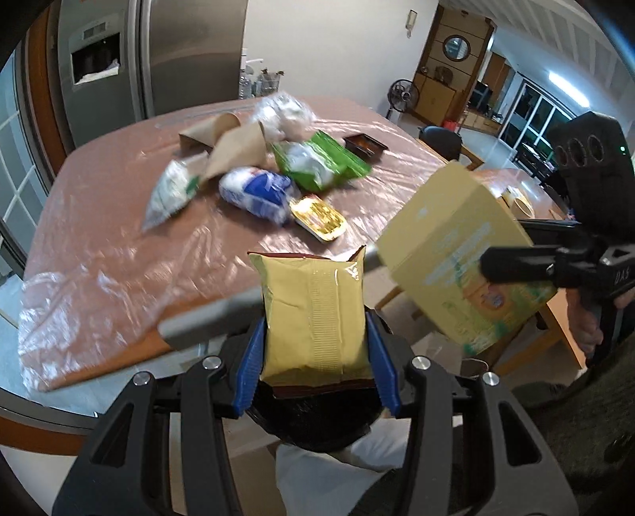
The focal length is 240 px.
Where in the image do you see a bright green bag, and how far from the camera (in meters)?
(326, 164), 0.246 meters

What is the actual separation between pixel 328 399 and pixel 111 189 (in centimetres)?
38.3

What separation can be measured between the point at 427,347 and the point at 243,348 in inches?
34.62

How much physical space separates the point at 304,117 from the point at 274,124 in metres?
0.052

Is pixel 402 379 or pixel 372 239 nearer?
pixel 402 379

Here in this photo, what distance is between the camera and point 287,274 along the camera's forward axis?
114 mm

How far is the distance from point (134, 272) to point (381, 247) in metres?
0.196

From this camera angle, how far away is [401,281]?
128 mm

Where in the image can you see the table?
(99, 246)

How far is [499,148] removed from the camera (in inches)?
157.33

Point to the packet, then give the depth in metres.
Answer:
(314, 317), 0.105 metres

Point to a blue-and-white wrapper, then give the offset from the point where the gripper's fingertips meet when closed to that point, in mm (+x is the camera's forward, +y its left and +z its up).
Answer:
(258, 192), offset (77, 49, 94)

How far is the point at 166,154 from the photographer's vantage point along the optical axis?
10.69 inches

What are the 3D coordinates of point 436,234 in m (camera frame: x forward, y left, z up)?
(0.111, -0.061, 0.013)

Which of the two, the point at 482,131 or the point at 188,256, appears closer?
the point at 188,256

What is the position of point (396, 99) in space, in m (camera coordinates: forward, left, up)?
(1.952, -0.820, 1.600)

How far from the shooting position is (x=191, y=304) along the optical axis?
0.533 ft

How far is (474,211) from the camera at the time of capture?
0.319 ft

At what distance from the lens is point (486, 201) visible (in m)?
0.092

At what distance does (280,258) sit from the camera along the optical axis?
0.119 m
